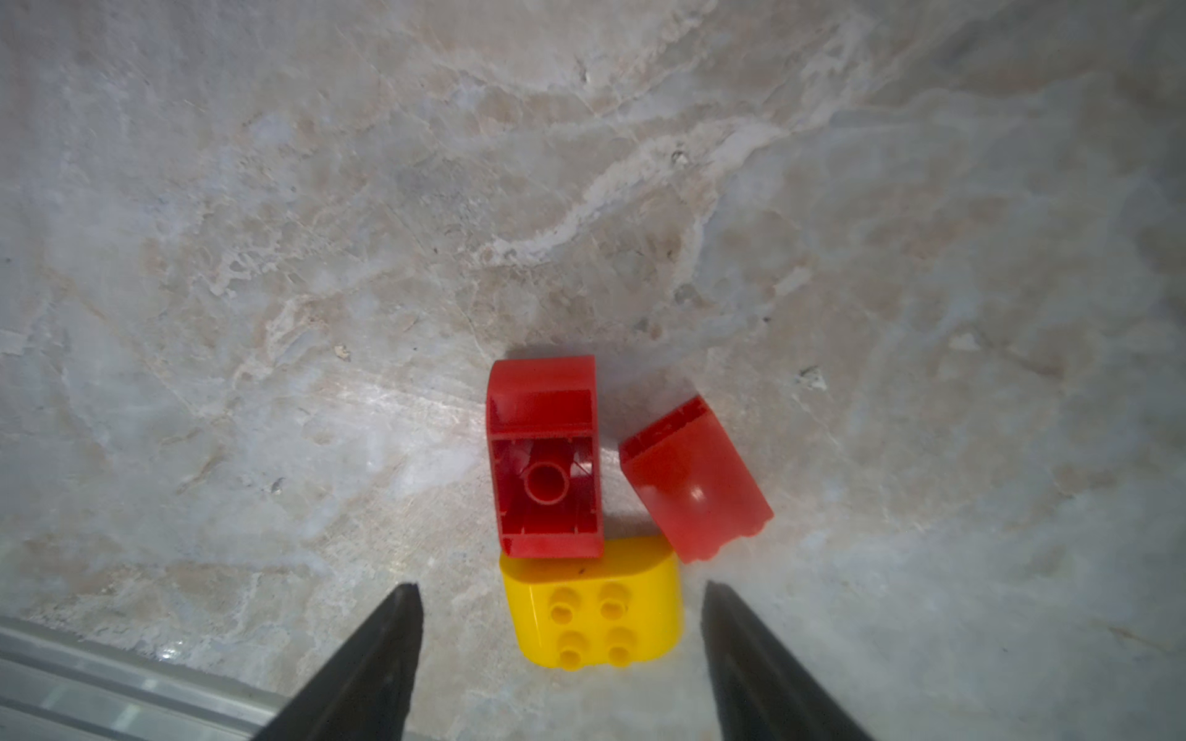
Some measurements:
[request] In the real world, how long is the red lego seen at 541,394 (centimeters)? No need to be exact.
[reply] About 6cm.
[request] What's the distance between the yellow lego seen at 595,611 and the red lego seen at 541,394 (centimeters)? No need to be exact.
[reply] 7cm
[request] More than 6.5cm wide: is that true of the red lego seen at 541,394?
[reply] No.
